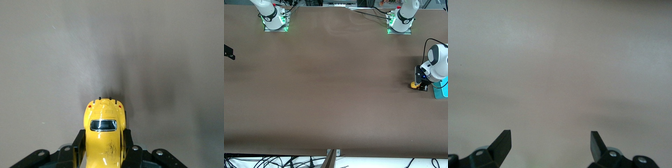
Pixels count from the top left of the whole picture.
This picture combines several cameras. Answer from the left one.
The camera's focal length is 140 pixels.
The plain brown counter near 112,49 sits 190mm from the camera.
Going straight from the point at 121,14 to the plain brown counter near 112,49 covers 49mm.
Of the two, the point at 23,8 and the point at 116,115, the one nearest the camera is the point at 116,115.
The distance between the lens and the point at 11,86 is 197mm.
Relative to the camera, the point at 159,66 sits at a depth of 192mm.
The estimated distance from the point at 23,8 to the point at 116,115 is 193mm.
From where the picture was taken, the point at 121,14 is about 185mm away.
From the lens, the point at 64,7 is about 185mm away.
